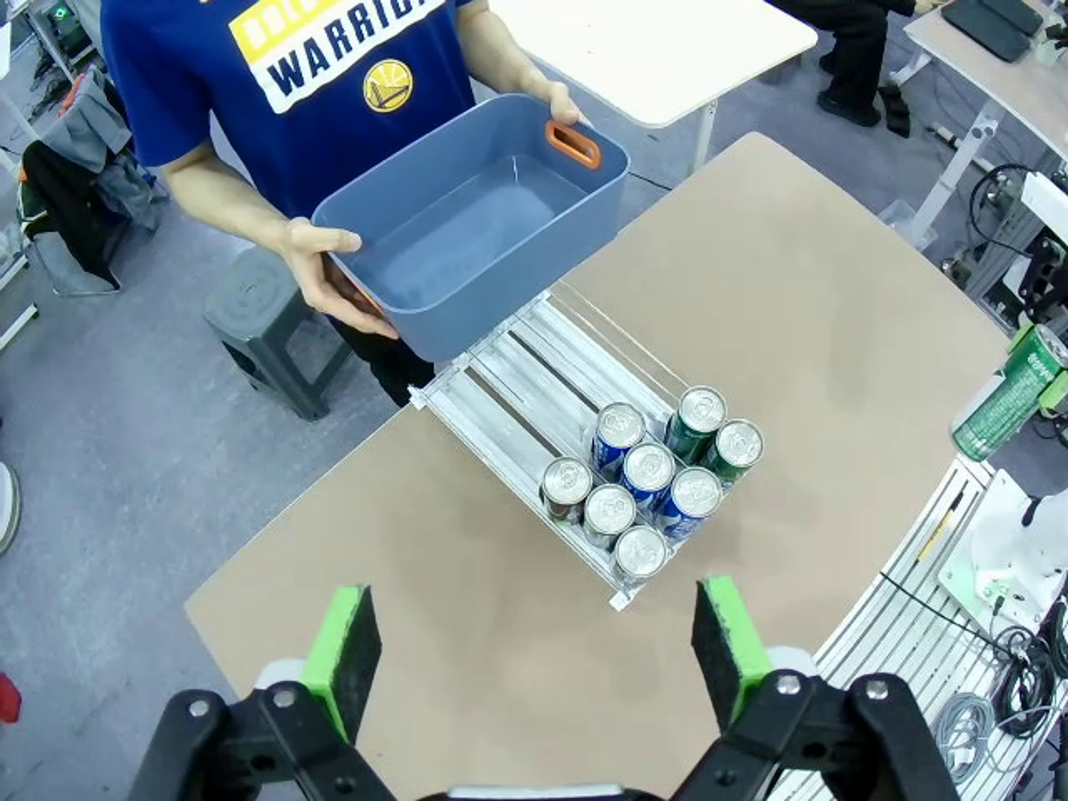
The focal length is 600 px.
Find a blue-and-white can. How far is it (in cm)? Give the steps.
Location: (695, 496)
Opposite edges: (671, 486), (704, 519)
Size in the image = sqrt((704 - 671)^2 + (519 - 486)^2) = 47 px
Physical size: about 4.7 cm
Distance from the camera = focal length * physical size / size in the image = 600 * 4.7 / 47 = 60.0 cm
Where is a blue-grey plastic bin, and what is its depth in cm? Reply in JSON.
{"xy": [469, 221], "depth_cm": 63.5}
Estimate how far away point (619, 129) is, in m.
2.181
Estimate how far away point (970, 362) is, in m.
0.764
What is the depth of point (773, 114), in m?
2.200
